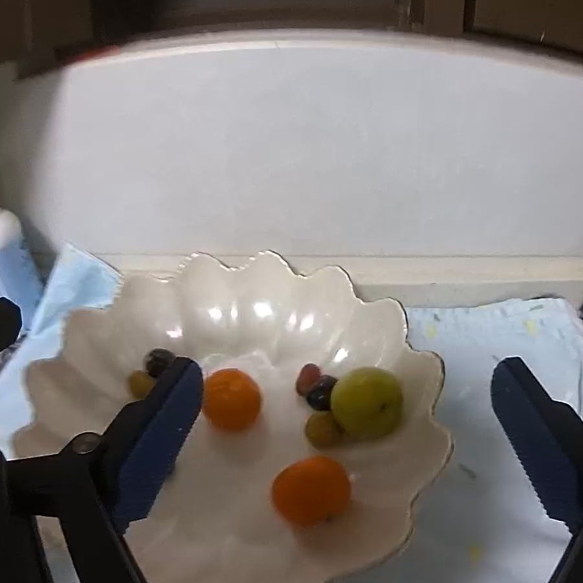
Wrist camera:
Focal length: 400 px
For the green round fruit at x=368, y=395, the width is 5 cm.
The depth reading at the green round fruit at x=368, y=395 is 24 cm.
